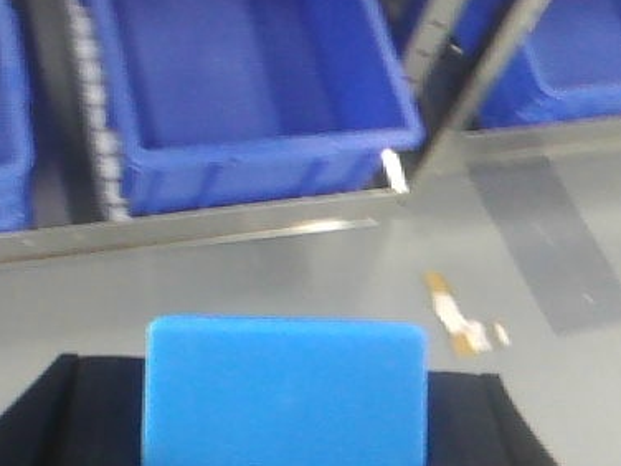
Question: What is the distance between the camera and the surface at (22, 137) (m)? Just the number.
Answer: 0.851

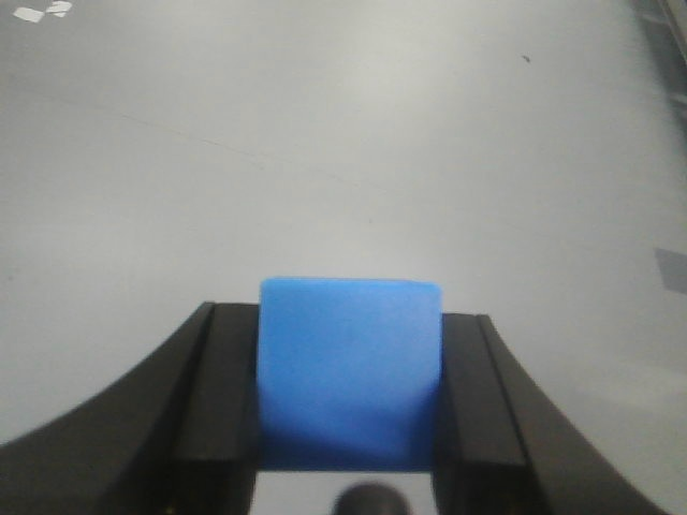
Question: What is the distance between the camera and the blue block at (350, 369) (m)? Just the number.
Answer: 0.098

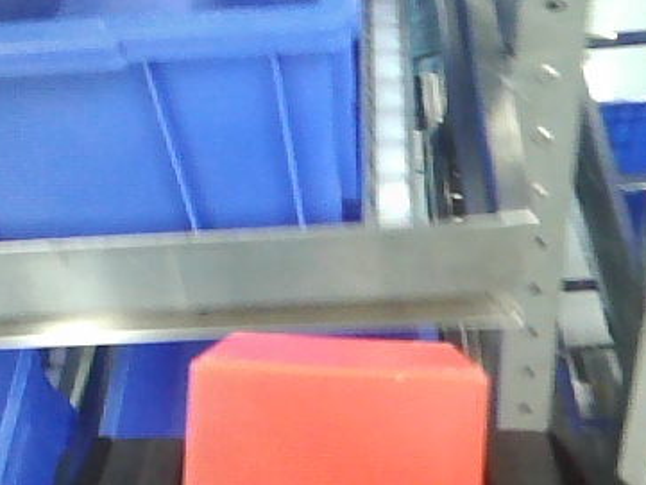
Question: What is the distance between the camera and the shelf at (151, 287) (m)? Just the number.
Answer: 0.583

